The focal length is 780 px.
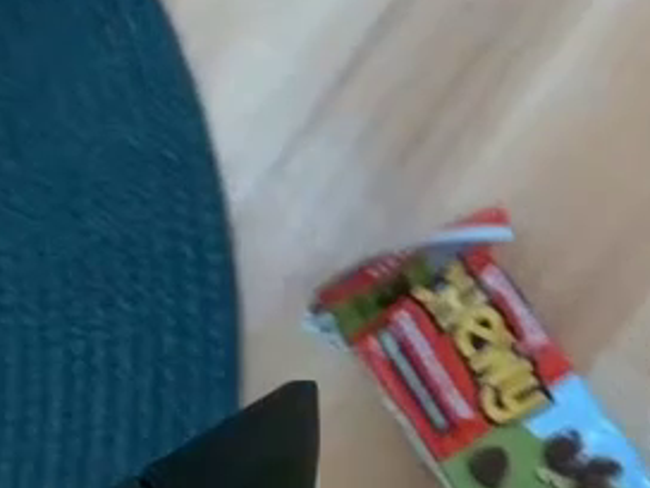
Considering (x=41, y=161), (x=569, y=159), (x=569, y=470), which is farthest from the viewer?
(x=41, y=161)

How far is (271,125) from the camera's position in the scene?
16.8 centimetres

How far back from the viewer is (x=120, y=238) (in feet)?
0.56

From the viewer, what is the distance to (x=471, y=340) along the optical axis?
0.455ft

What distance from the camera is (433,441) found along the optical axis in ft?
0.45

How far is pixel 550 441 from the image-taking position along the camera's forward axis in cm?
13.4

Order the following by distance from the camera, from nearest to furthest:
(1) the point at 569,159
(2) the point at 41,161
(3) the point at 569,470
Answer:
(3) the point at 569,470, (1) the point at 569,159, (2) the point at 41,161

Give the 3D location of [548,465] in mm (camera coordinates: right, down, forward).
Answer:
(40, 40, 133)

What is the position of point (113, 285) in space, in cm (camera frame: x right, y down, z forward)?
(-4.4, 0.9, 16.9)

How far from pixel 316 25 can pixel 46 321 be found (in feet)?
0.28

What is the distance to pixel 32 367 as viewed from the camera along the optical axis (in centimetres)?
17.0

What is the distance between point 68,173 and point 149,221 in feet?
0.07

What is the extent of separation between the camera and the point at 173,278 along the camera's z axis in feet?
0.55

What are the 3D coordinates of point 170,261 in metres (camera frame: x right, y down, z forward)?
(-0.032, 0.004, 0.167)

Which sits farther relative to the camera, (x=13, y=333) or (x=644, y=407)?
(x=13, y=333)

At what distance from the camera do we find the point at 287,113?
16.8 centimetres

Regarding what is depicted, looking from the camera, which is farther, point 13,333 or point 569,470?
point 13,333

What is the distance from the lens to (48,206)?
0.17 m

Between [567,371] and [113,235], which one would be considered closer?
[567,371]

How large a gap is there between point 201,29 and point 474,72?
0.196ft

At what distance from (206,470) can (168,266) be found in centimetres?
9.4

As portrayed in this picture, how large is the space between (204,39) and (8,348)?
0.08m

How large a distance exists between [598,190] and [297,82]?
0.07 m
